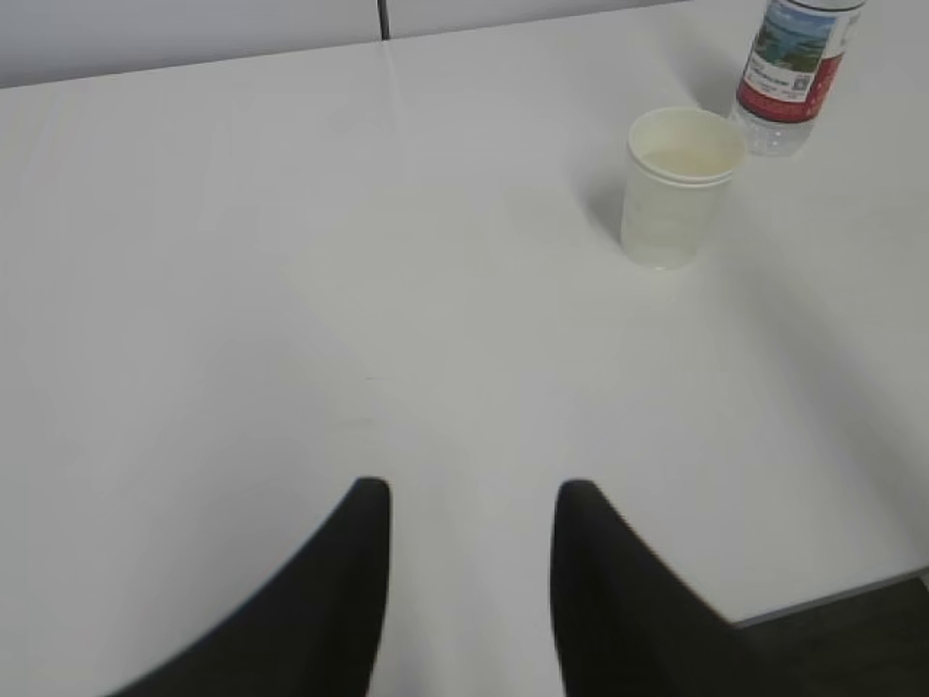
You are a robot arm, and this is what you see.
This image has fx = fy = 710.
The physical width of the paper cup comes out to 6.0 cm.
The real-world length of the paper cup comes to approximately 10.3 cm.
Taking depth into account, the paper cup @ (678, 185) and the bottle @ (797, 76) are 16.3 cm apart.
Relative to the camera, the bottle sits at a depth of 50.5 cm.
